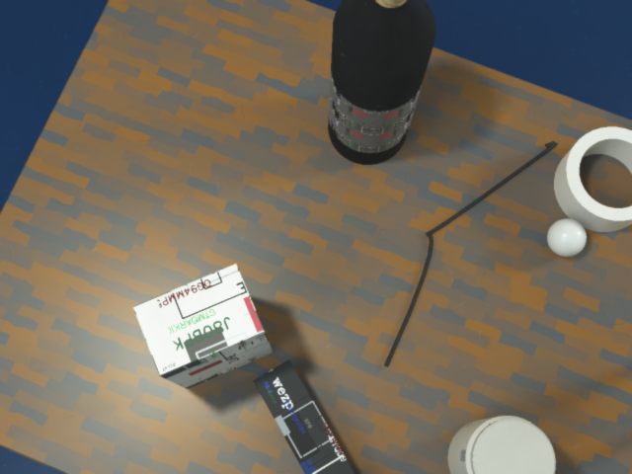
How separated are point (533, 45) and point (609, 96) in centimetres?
18.0

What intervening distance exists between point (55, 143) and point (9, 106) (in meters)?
0.827

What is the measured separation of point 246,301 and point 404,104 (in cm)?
23.4

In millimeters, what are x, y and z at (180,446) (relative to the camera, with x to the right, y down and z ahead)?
(-138, 213, 879)

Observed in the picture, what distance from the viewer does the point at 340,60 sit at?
0.743 m

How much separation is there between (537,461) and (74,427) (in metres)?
0.457

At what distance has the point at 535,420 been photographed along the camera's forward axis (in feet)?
2.909

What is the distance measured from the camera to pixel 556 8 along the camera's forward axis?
1759mm

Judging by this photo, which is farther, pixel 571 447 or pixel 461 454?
pixel 571 447

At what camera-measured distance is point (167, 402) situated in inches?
35.02

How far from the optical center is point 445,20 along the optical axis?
1752mm

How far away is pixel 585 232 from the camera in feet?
2.959

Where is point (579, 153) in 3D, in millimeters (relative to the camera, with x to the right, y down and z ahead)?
(275, -87, 905)

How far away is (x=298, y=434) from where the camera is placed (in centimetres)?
84.3

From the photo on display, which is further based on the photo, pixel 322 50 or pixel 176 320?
pixel 322 50

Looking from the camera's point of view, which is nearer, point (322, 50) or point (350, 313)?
point (350, 313)

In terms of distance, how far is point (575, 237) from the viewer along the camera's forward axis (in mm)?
892

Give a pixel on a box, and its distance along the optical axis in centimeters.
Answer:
(202, 329), 74.1 centimeters
